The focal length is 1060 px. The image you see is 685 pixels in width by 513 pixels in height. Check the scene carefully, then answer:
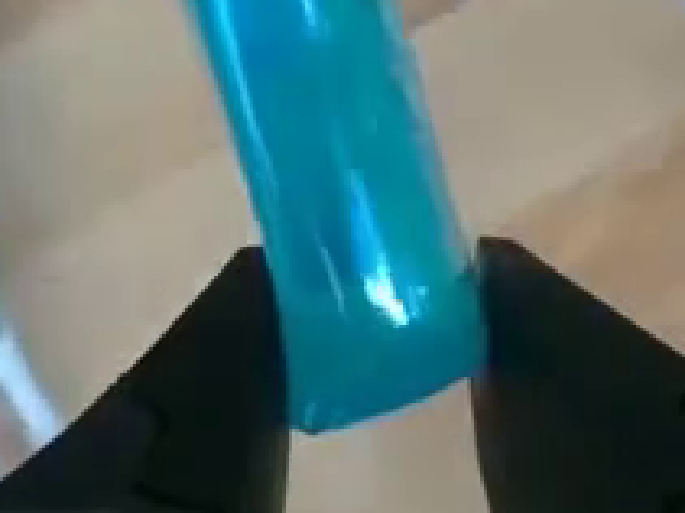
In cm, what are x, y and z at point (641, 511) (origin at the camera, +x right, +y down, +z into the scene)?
(1.9, 1.6, 7.0)

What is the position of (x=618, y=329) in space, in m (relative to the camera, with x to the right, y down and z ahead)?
(0.022, 0.006, 0.088)

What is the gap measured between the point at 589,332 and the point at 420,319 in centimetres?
1.4

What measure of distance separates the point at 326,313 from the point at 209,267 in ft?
0.435

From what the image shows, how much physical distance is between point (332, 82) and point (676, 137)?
146 millimetres

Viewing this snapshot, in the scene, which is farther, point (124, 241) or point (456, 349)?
point (124, 241)

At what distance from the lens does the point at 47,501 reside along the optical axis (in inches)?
2.36

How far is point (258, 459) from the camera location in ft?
0.242

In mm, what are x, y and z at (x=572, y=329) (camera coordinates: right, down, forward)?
(18, 6, 87)

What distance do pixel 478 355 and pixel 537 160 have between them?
0.426 feet

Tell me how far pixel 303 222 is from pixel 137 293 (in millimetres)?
137

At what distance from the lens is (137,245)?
0.726ft

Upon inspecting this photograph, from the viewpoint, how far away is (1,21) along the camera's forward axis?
0.235m

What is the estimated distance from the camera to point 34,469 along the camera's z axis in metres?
0.066

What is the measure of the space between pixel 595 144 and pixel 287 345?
0.467 ft

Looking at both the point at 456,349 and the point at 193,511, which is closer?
the point at 193,511

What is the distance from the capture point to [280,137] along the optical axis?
0.288ft

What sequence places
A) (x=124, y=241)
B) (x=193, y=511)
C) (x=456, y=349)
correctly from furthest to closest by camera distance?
(x=124, y=241)
(x=456, y=349)
(x=193, y=511)

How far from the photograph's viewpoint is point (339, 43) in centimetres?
8.8

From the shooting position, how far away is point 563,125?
0.219 metres

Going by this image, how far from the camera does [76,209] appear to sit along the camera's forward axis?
0.224 metres

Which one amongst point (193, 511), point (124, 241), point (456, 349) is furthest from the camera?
point (124, 241)
